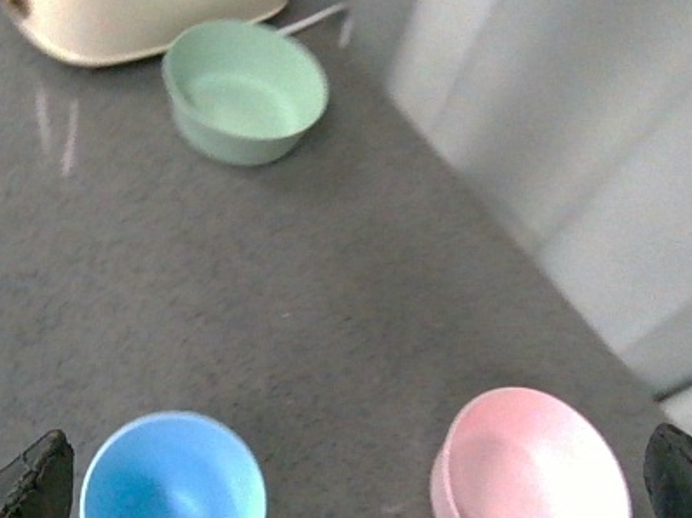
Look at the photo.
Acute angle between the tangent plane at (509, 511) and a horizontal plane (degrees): 2 degrees
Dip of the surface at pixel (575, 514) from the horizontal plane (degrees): 58 degrees
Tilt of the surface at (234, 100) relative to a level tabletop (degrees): 4 degrees
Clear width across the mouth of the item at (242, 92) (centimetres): 11.3 centimeters
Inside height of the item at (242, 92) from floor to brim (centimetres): 3.7 centimeters
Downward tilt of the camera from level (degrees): 50 degrees
